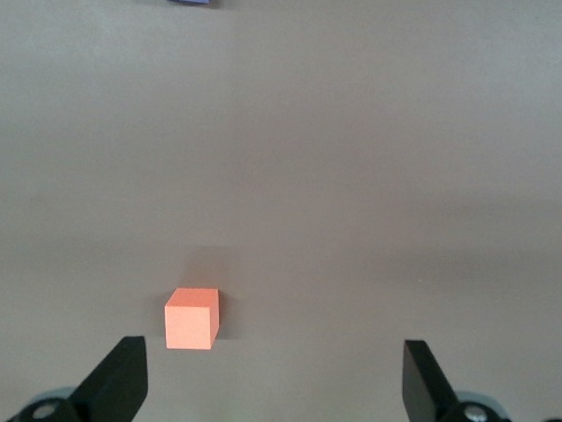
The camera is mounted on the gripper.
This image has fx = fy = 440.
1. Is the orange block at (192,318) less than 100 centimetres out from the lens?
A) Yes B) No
A
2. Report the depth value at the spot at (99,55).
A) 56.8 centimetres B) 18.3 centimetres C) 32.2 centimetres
A
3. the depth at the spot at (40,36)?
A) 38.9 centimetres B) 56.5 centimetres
B
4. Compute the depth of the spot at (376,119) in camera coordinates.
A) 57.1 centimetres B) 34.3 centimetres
A
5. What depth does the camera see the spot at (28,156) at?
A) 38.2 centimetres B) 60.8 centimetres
B
